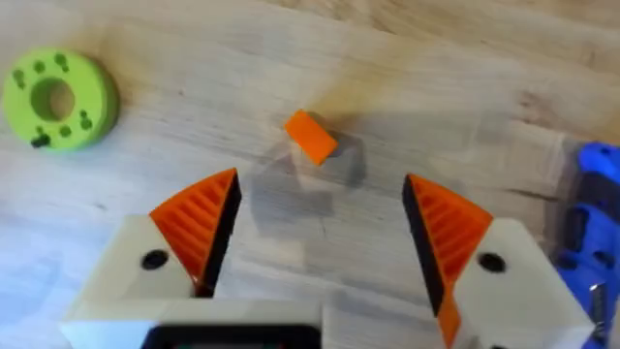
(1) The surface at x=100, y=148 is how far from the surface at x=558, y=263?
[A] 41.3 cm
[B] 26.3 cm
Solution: A
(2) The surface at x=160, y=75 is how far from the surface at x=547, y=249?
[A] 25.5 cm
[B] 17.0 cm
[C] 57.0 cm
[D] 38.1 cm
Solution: D
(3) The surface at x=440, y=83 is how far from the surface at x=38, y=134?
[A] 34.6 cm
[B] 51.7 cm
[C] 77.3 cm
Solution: A
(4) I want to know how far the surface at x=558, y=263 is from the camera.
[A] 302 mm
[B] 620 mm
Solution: A
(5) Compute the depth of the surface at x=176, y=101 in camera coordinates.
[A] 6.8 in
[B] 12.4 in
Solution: B
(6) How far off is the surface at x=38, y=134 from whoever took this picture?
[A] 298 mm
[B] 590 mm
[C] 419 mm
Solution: A
